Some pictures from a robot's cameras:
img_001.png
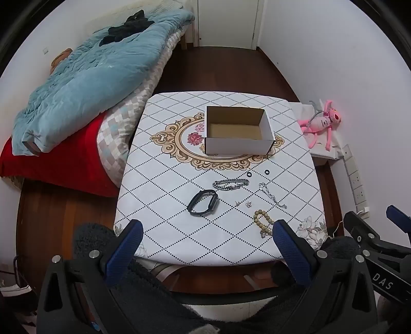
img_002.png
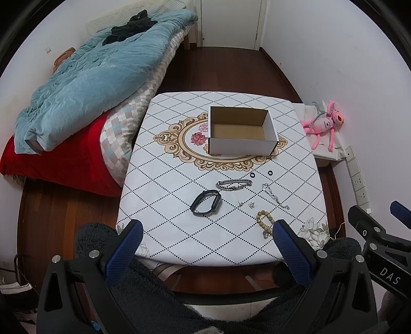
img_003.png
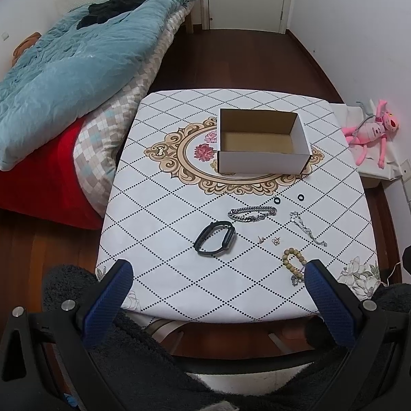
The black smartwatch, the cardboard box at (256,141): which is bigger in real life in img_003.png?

cardboard box

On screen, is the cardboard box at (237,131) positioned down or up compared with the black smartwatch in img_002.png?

up

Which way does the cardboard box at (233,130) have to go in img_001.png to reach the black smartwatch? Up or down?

down

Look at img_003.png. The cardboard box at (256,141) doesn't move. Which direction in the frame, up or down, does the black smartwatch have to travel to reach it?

up

